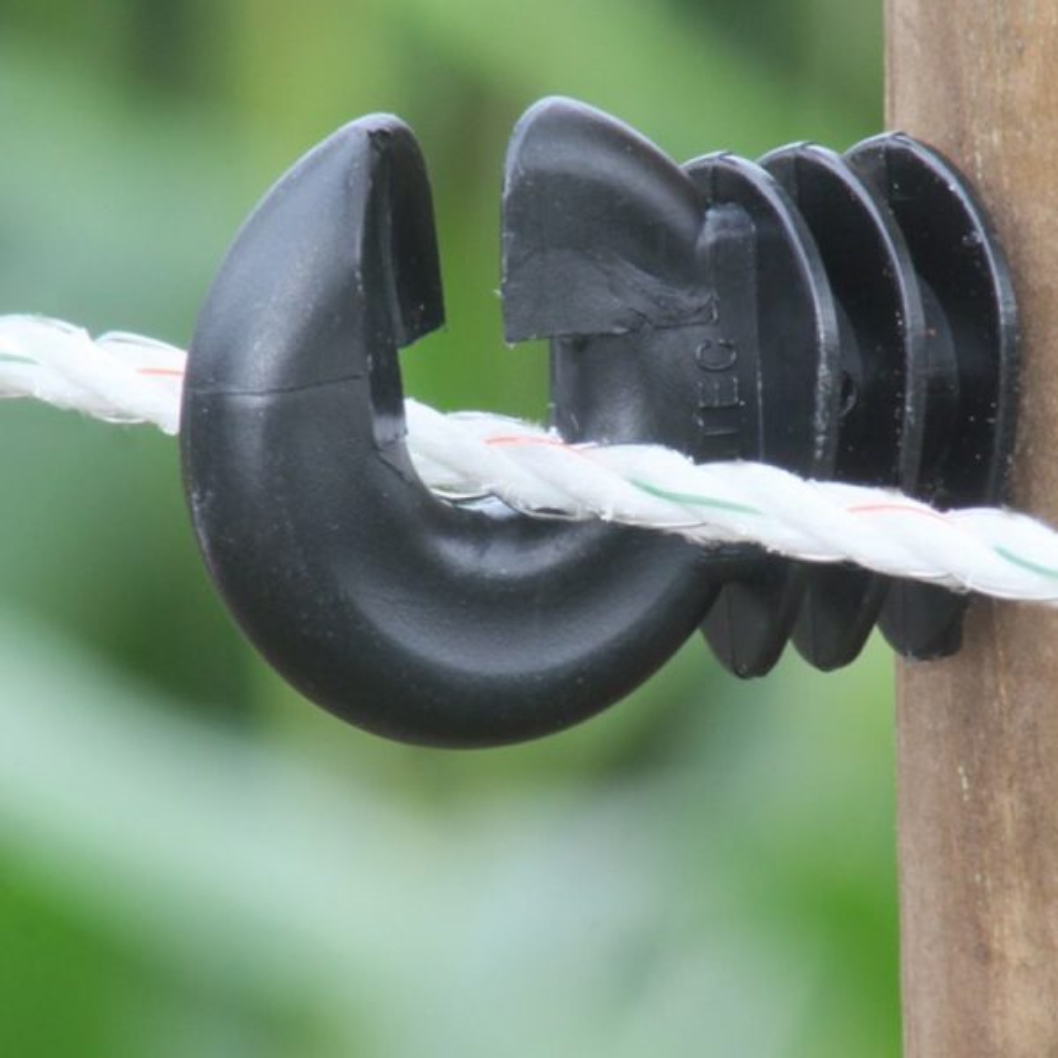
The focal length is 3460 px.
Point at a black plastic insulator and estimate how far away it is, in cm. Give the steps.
Position in the image: (640, 353)
Endpoints: (196, 508), (1007, 311)
Span in the image = √((1007 - 196)² + (508 - 311)²) = 835 px
True span ≈ 6.0 cm
Depth = focal length × true span / span in the image = 3460 × 6.0 / 835 = 24.9 cm
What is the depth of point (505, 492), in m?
0.248
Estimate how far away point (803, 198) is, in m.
0.258
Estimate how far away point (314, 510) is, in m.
0.240
